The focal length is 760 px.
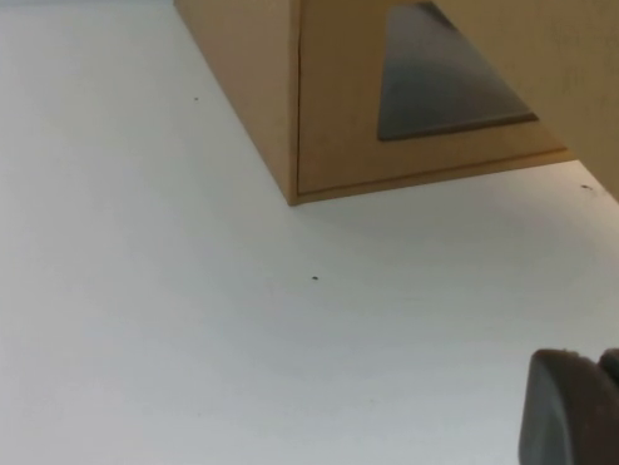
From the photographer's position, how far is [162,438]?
297 mm

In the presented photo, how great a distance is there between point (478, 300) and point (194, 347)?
138 mm

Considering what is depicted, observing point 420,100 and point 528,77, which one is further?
point 420,100

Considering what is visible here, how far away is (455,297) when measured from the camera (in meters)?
0.37

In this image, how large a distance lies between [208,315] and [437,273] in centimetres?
11.7

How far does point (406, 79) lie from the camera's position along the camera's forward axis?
417 millimetres

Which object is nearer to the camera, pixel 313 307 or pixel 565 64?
pixel 565 64

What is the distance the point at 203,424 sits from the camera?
0.993 feet

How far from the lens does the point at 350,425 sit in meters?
0.31

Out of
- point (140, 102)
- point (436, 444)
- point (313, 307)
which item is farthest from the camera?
point (140, 102)

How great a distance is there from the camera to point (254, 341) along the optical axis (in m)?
0.34

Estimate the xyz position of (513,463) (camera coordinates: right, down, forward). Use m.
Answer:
(0.079, 0.089, 0.296)

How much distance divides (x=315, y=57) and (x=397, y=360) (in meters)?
0.16

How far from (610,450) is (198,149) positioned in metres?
0.40

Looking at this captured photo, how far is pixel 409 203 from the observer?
1.416 feet

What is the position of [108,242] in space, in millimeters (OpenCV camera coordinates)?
(-103, 5, 392)

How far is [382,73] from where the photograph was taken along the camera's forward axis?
40.7 centimetres

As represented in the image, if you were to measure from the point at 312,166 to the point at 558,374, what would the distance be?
31.9 centimetres

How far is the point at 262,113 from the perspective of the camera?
1.452 feet

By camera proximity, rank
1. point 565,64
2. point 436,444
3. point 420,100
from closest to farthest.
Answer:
point 565,64 → point 436,444 → point 420,100

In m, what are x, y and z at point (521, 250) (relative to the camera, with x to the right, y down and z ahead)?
(0.112, 0.009, 0.403)

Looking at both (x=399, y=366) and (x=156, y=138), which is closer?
(x=399, y=366)

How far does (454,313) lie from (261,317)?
3.60 inches
